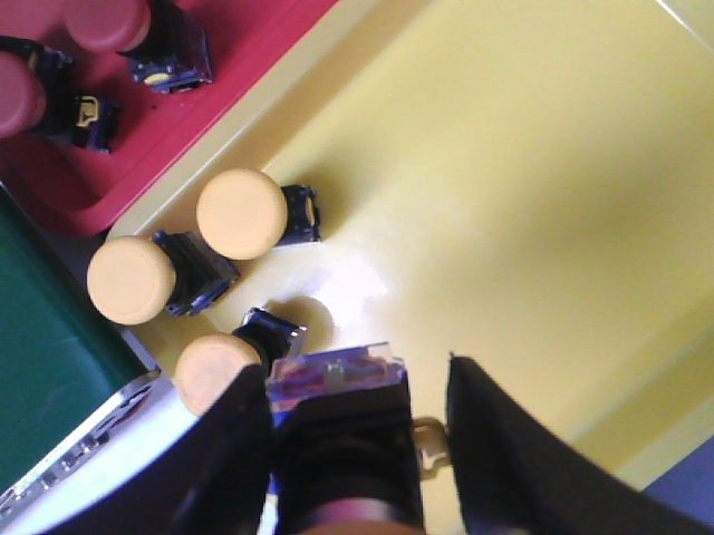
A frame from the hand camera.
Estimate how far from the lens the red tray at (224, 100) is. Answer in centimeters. About 28.0 centimeters.
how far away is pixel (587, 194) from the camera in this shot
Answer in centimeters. About 27.6 centimeters.
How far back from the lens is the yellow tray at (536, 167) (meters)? About 0.281 meters.
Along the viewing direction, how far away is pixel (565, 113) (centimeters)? About 27.8 centimeters.
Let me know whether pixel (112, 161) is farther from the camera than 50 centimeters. No.
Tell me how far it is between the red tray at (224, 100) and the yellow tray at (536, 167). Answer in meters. About 0.162 meters.
